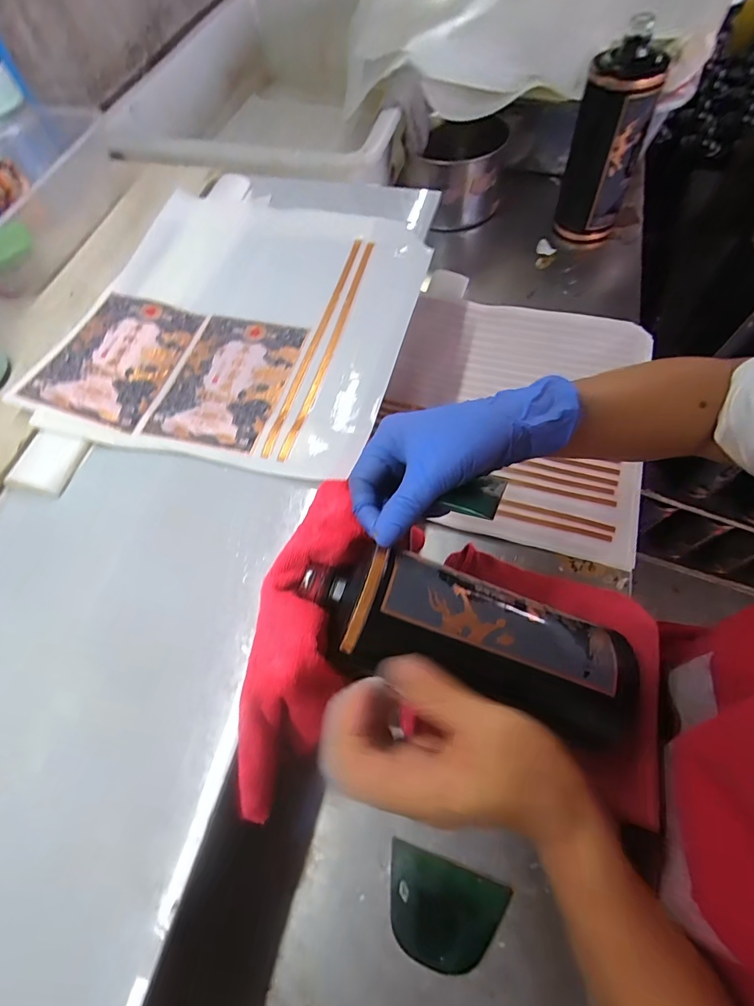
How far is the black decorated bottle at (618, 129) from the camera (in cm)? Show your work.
Edge pixels: (648, 14), (572, 245)
True span ≈ 28.9 cm
Span in the image = √((648 − 572)² + (245 − 14)²) = 243 px
Focal length ≈ 450 px
Distance from the camera = focal length × true span / span in the image = 450 × 28.9 / 243 = 53.5 cm
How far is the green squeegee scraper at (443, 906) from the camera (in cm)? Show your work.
Edge pixels: (390, 849), (510, 901)
True span ≈ 8.7 cm
Span in the image = √((510 − 390)² + (901 − 849)²) = 131 px
Distance from the camera = focal length × true span / span in the image = 450 × 8.7 / 131 = 29.9 cm
